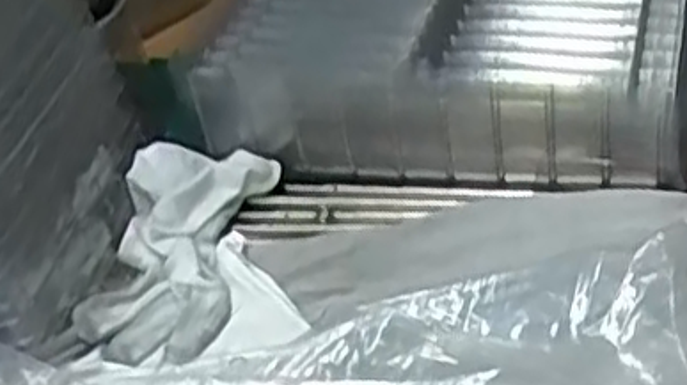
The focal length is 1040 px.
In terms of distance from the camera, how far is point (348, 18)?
60.8 centimetres

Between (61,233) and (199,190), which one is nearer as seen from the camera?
(61,233)

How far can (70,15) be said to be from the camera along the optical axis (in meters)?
0.543

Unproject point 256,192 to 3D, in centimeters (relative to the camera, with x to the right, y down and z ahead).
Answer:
(-4.8, 0.0, 59.1)

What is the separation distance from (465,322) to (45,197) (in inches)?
8.06

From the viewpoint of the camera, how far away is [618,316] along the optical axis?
1.493 ft

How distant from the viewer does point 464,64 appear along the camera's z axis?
540mm

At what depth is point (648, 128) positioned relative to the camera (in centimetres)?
52.5

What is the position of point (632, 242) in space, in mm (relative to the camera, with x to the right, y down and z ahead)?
(143, 24, 503)

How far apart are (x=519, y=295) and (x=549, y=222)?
2.32 inches

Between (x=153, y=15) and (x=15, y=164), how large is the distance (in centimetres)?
42.0

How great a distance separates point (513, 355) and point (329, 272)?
0.381 ft

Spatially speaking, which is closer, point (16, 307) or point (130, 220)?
point (16, 307)

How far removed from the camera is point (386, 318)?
459mm

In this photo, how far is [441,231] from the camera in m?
0.518

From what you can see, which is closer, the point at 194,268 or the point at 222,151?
the point at 194,268

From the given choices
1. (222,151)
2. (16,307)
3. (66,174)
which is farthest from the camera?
(222,151)

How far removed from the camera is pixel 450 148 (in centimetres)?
56.8

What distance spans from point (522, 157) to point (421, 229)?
82 mm

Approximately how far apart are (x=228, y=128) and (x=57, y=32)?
4.38 inches

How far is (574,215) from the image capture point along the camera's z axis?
0.515 metres

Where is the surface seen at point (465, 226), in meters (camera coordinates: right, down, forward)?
(0.061, 0.017, 0.517)

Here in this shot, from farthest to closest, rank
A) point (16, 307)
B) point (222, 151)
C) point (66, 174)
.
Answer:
1. point (222, 151)
2. point (66, 174)
3. point (16, 307)
